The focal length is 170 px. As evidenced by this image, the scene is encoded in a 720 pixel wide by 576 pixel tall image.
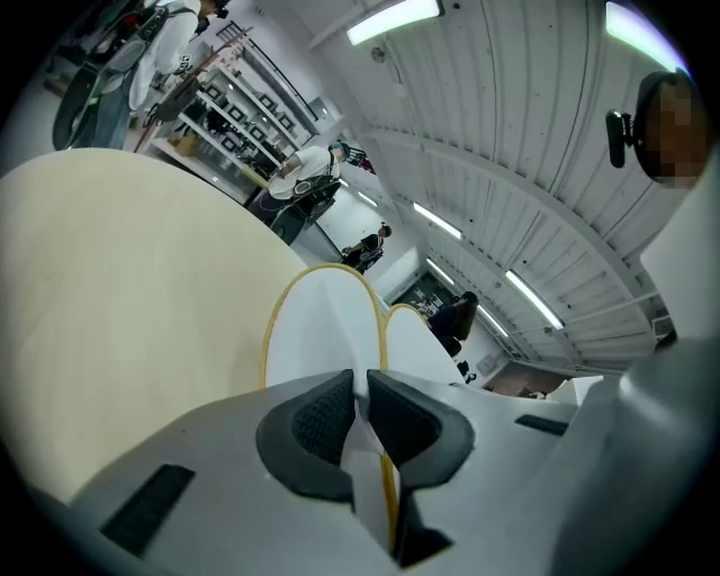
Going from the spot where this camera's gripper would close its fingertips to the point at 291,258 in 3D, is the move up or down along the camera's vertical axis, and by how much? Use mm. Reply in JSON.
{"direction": "up", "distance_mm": 196}

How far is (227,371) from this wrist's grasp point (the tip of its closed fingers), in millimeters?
232

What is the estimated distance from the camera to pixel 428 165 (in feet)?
8.309

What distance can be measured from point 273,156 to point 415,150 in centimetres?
241.3

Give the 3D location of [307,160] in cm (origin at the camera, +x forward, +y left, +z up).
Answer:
(128.4, 49.8, 116.8)

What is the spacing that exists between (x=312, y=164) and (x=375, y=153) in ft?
9.725

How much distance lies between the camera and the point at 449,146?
1.773 meters

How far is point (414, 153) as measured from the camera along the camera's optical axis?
2.540 metres

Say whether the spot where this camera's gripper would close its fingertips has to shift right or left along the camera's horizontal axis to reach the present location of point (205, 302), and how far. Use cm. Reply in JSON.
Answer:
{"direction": "left", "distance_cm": 28.4}

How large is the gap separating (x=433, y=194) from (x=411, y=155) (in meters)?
0.916

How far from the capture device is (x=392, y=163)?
344.3 cm

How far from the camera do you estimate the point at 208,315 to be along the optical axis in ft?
0.738

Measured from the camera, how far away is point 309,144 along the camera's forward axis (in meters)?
2.532

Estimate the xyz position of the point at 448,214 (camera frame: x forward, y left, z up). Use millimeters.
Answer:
(3276, -1855, 1616)

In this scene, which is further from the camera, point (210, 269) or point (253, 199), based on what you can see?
point (253, 199)

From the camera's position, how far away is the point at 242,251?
438mm

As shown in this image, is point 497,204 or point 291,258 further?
point 497,204

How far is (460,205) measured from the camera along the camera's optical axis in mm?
2701

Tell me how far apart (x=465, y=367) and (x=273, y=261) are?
17.732 ft

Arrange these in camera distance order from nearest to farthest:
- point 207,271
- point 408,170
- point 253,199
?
point 207,271
point 253,199
point 408,170

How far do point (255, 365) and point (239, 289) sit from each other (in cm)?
18.2

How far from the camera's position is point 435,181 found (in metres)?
2.754

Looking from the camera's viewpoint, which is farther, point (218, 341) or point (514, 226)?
point (514, 226)

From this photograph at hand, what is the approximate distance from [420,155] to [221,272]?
344.7cm

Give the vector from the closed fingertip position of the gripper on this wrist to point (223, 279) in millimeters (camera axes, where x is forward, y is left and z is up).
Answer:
(198, 310, 73)

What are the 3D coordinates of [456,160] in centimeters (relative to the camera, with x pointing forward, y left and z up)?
(172.4, -121.3, 167.0)

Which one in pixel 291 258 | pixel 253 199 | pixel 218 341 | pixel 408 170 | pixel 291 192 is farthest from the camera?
pixel 408 170
